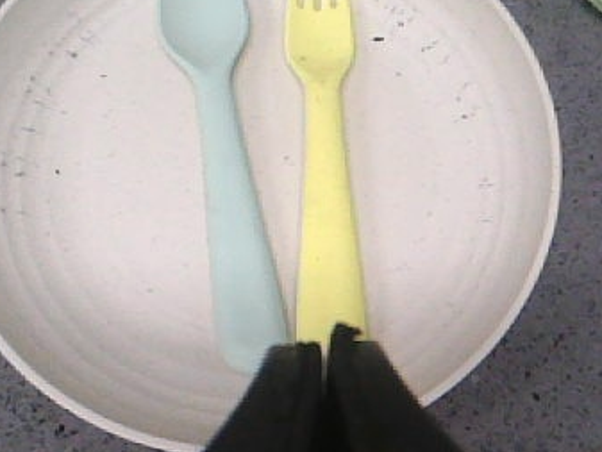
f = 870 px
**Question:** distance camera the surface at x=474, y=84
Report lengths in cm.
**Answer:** 31.2 cm

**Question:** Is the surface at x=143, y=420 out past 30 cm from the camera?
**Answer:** No

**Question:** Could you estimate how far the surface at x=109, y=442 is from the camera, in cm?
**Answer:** 27.7 cm

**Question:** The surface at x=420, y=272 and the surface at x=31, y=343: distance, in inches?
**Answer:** 4.9 in

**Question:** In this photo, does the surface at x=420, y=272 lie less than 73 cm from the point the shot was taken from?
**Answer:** Yes

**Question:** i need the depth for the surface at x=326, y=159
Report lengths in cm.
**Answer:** 29.9 cm

